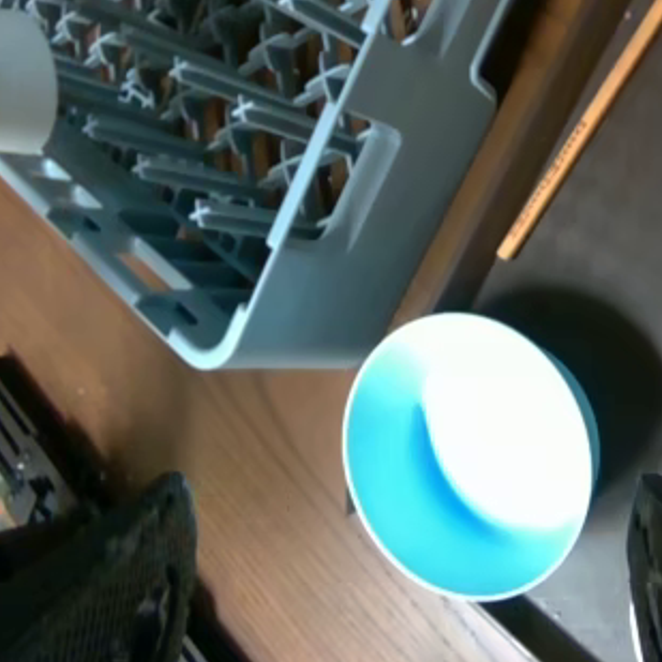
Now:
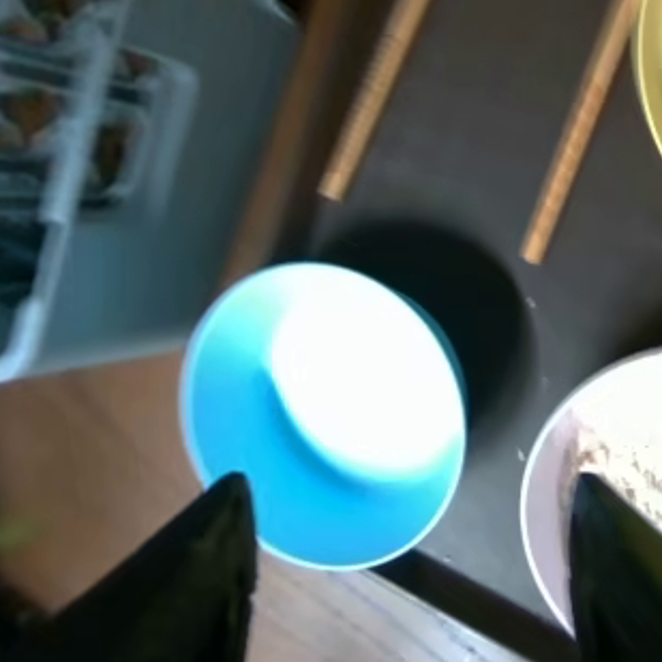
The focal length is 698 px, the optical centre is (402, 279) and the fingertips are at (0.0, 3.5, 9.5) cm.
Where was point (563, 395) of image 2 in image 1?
out of view
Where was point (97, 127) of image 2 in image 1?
[315, 169]
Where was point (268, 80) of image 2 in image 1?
[462, 145]
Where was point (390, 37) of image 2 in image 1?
[578, 120]
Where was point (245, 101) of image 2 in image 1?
[439, 162]
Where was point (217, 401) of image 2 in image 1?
[373, 423]
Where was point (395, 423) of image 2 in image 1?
[528, 477]
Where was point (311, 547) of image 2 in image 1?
[431, 569]
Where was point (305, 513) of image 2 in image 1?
[432, 539]
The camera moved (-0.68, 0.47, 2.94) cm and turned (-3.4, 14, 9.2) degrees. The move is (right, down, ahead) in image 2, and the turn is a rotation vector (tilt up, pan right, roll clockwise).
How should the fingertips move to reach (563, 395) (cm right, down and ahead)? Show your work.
Same point in image 1: out of view, so can't triangulate
Estimated depth ≈ 28.2 cm
Right of the camera = (x − centre x) × depth ÷ focal length = (563 − 402) × 28.2 ÷ 698 = 6.5 cm
Down from the camera = (y − centre y) × depth ÷ focal length = (395 − 279) × 28.2 ÷ 698 = 4.7 cm
Offset = (right, down, depth) − fingertips = (6.5, 4.7, 28.2) − (0.0, 3.5, 9.5) = (6.5, 1.2, 18.7) cm
Would closing now pinch that exact spot? no
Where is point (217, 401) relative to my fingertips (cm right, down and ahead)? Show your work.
Same point in image 1: (373, 423)
Lens distortion: small
Without the rotation = (373, 423) rotated by (3.4, -14, -9.2) degrees = (220, 402)
Disparity in x = 220 − 217 = 3 px, too small to triangulate
Estimated depth ≈ 29.7 cm
Right of the camera = (x − centre x) × depth ÷ focal length = (217 − 402) × 29.7 ÷ 698 = -7.9 cm
Down from the camera = (y − centre y) × depth ÷ focal length = (401 − 279) × 29.7 ÷ 698 = 5.2 cm
Offset = (right, down, depth) − fingertips = (-7.9, 5.2, 29.7) − (0.0, 3.5, 9.5) = (-7.9, 1.7, 20.2) cm
Would closing now pinch that exact spot? no
